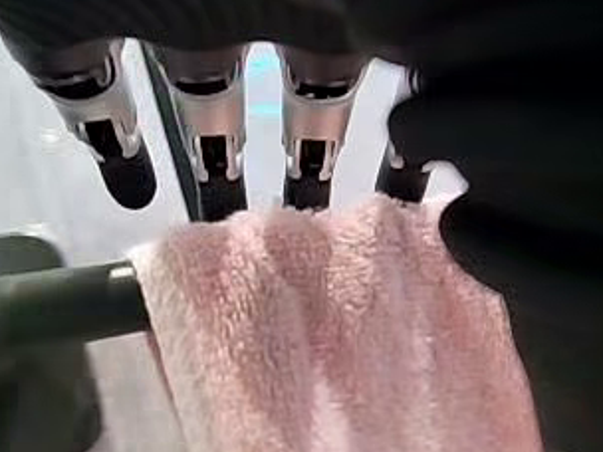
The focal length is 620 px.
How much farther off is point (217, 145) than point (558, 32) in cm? 9.7
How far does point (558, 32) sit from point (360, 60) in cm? 7.7
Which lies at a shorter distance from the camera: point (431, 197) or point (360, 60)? point (360, 60)
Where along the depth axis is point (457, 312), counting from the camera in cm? 17.6
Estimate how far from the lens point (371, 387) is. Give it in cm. 15.9
